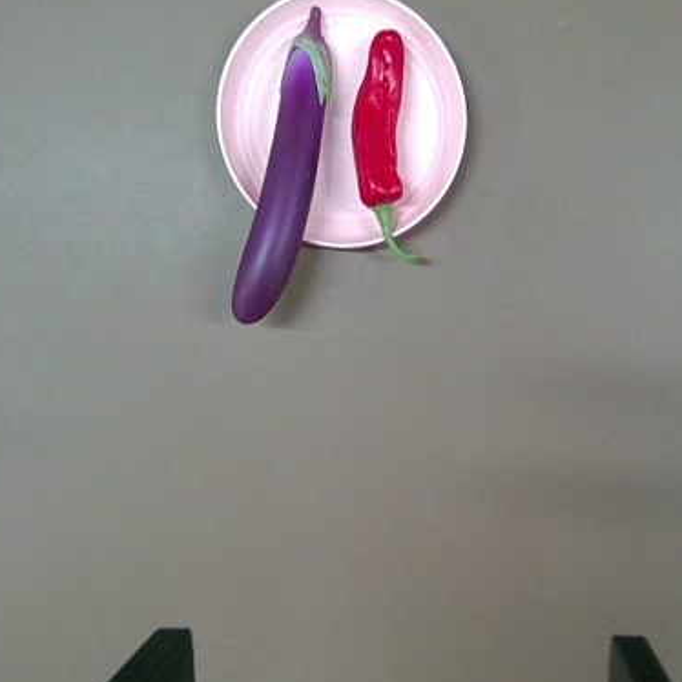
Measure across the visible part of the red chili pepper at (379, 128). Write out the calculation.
Actual size: about 15.7 cm
Opposite edges: (374, 38), (387, 243)
Apparent size = sqrt((387 - 374)^2 + (243 - 38)^2) = 205 px
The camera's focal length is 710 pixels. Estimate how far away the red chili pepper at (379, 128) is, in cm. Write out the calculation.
Depth = focal length * actual size / apparent size = 710 * 15.7 / 205 = 54.4 cm
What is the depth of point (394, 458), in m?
0.637
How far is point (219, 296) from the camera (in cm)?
60.6
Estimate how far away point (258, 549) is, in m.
0.650
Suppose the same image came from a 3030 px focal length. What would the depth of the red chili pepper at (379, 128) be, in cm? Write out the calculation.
Depth = focal length * actual size / apparent size = 3030 * 15.7 / 205 = 232.1 cm
